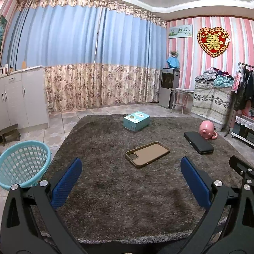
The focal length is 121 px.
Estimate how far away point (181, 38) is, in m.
2.375
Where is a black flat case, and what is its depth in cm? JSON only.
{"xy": [198, 142], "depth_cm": 43.1}
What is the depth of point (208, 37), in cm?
175.5
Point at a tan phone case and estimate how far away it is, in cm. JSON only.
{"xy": [147, 154], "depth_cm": 37.9}
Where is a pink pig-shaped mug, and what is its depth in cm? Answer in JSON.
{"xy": [207, 130], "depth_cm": 46.7}
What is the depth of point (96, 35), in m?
1.866
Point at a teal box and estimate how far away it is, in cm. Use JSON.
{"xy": [136, 121], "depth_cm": 50.8}
